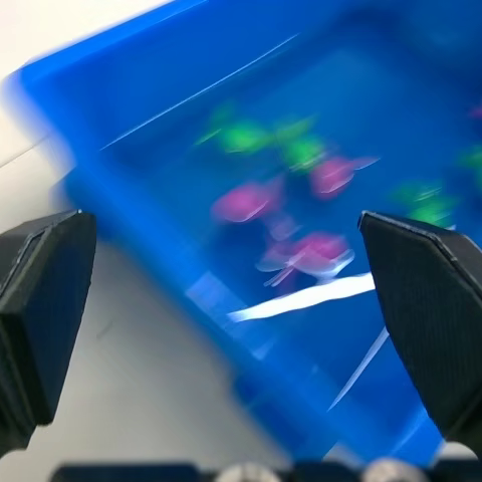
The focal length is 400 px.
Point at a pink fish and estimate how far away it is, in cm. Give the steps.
Pixel: (332, 175)
Edge pixels: (329, 157), (350, 181)
Size in pixels = √((350 − 329)² + (181 − 157)²) = 32 px
Physical size ≈ 1.8 cm
Distance from the camera = focal length × physical size / size in pixels = 400 × 1.8 / 32 = 22.5 cm
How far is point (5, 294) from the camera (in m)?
0.06
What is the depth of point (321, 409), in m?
0.11
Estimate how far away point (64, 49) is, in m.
0.16
